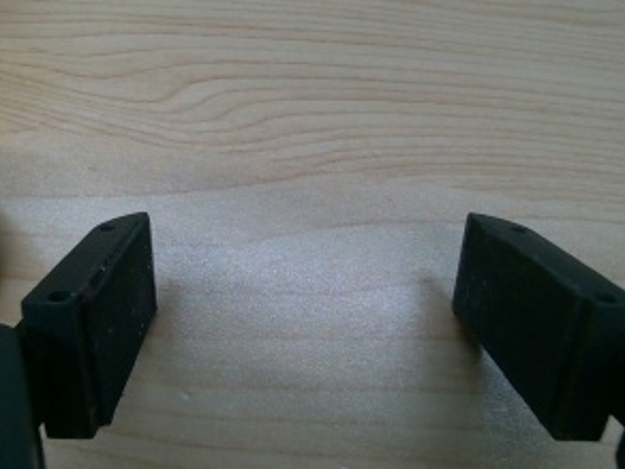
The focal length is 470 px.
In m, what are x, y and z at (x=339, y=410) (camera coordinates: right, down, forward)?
(0.005, 0.036, 0.095)

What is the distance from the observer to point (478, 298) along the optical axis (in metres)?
0.09

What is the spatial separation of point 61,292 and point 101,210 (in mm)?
55

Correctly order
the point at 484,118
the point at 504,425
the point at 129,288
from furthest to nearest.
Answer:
1. the point at 484,118
2. the point at 504,425
3. the point at 129,288

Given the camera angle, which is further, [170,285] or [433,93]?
[433,93]

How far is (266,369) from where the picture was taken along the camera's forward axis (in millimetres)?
98

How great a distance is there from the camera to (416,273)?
0.367ft

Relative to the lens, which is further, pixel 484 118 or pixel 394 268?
pixel 484 118

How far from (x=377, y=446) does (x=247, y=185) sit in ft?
0.22

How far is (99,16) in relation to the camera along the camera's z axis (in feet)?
0.48

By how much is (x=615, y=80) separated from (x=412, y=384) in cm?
11.6

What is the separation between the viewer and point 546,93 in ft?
0.47

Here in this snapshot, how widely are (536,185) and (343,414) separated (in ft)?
0.26

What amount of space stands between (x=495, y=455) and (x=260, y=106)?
10.2 centimetres

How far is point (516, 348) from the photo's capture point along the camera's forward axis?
0.255ft

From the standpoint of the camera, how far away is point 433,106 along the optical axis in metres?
0.14

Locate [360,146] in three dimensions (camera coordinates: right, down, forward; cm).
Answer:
(1.3, -2.4, 12.8)

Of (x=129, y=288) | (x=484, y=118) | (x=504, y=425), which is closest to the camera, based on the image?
(x=129, y=288)

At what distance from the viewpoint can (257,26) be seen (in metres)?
0.15

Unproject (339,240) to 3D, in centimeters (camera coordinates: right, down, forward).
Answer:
(0.6, 0.2, 11.4)

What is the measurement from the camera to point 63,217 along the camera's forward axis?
11.0cm

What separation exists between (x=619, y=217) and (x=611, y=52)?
6.3 cm
